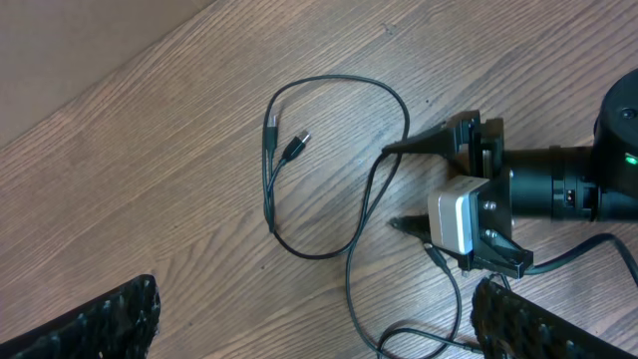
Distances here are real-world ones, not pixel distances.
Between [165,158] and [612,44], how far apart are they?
0.520 m

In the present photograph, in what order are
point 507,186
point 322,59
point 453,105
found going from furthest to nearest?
point 322,59
point 453,105
point 507,186

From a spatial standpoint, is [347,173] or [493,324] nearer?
[493,324]

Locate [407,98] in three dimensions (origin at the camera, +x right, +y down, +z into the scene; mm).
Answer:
(99, -93, 368)

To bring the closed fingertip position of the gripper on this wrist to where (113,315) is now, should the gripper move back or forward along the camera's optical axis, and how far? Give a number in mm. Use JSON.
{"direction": "back", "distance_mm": 21}

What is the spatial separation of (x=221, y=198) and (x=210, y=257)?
0.072 metres

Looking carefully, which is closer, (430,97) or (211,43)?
(430,97)

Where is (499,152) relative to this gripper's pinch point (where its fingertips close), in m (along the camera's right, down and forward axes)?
(0.135, -0.054, 0.145)

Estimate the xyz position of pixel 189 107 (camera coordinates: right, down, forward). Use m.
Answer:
(-0.164, -0.092, 0.407)

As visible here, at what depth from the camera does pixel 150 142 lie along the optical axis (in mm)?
412

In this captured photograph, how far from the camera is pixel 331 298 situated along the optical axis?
366 millimetres

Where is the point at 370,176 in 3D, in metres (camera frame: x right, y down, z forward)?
(0.057, -0.005, 0.366)

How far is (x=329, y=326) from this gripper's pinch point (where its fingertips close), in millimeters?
299

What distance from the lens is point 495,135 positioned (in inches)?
9.46

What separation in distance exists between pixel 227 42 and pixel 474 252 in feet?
1.191

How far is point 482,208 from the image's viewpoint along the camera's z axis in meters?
0.225

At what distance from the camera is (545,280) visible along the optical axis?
0.334 meters

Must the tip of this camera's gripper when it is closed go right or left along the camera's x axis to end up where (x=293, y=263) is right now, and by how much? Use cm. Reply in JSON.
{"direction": "left", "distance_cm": 3.0}

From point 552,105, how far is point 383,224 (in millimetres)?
222

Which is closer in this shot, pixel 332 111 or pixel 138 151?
pixel 332 111

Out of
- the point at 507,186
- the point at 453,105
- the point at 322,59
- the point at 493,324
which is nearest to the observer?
the point at 493,324

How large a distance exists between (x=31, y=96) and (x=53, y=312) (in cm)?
27.7

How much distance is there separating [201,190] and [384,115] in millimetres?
236

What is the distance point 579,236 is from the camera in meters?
0.332

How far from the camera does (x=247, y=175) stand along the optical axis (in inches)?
15.34

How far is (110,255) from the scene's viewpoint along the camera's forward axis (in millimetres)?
410

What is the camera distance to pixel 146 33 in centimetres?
40.2
